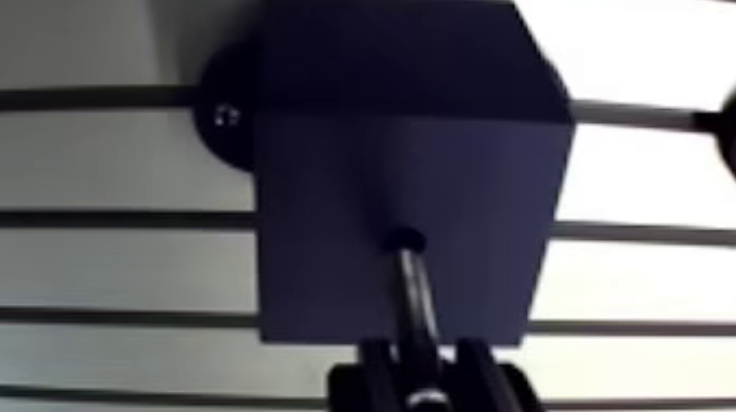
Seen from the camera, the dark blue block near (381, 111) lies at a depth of 18.7cm.
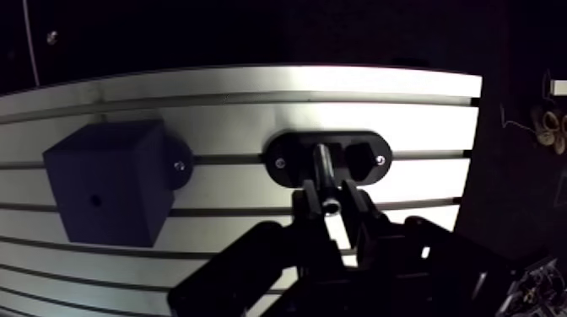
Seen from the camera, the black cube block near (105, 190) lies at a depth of 19.4cm.
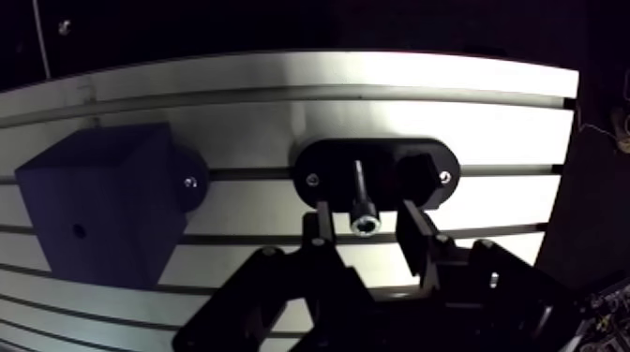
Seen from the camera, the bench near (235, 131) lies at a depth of 21.3cm.
